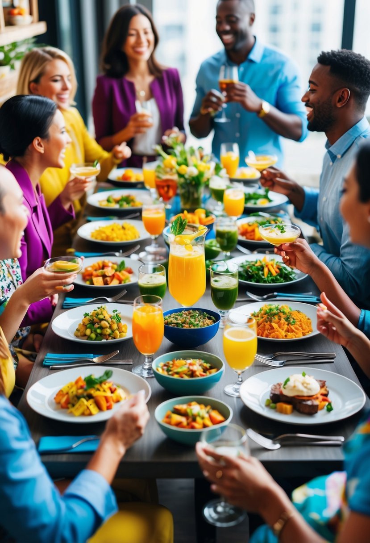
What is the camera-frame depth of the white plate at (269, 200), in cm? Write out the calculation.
Opposite edges: (244, 202), (288, 199)
Real size parallel to the image plane: about 22.7 cm
Size in pixels = sqrt((288 - 244)^2 + (202 - 199)^2) = 44 px
Focal length: about 570 px
Depth = focal length * real size / size in pixels = 570 * 22.7 / 44 = 294.1 cm
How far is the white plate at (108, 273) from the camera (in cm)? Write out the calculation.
Opposite edges: (74, 280), (138, 280)
Real size parallel to the image plane: about 25.1 cm
Size in pixels = 138 - 74 = 64 px
Depth = focal length * real size / size in pixels = 570 * 25.1 / 64 = 223.5 cm
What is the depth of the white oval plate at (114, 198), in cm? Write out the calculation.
Opposite edges: (86, 200), (150, 199)
Real size parallel to the image plane: about 34.7 cm
Size in pixels = sqrt((150 - 86)^2 + (200 - 199)^2) = 64 px
Depth = focal length * real size / size in pixels = 570 * 34.7 / 64 = 309.0 cm
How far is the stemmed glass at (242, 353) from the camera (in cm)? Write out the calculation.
Opposite edges: (236, 310), (236, 397)
Real size parallel to the image plane: about 22.2 cm
Size in pixels = 397 - 310 = 87 px
Depth = focal length * real size / size in pixels = 570 * 22.2 / 87 = 145.4 cm
